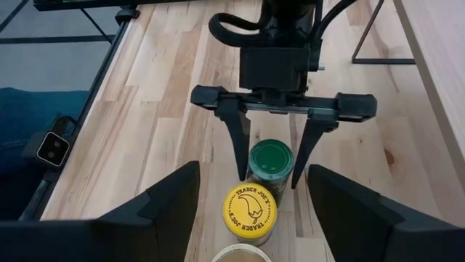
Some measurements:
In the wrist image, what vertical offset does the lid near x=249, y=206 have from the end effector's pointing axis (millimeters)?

Down 79 mm.

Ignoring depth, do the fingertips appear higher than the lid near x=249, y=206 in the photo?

Yes.

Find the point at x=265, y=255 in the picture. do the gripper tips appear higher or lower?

Higher.

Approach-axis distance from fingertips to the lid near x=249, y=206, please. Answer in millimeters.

78 mm.

